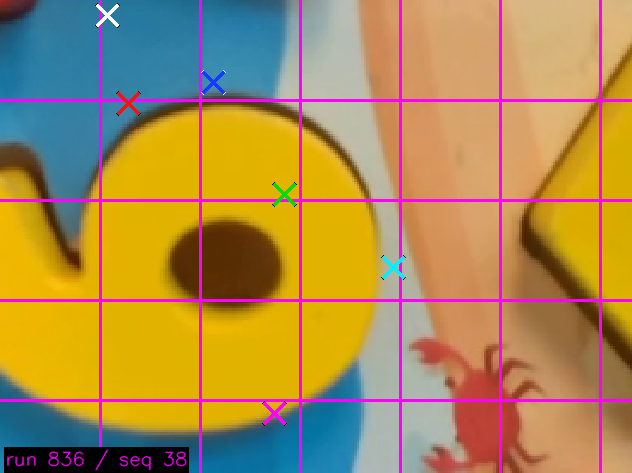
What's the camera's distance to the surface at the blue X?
Roughly 113 millimetres.
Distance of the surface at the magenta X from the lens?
I'd estimate 111 millimetres.
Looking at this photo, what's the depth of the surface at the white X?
It's roughly 112 millimetres from the lens.
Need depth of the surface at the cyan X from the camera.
I'd estimate 116 millimetres.
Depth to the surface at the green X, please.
Its depth is about 109 millimetres.
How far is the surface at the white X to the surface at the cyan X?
approx 34 millimetres
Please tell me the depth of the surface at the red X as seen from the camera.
Its depth is about 113 millimetres.
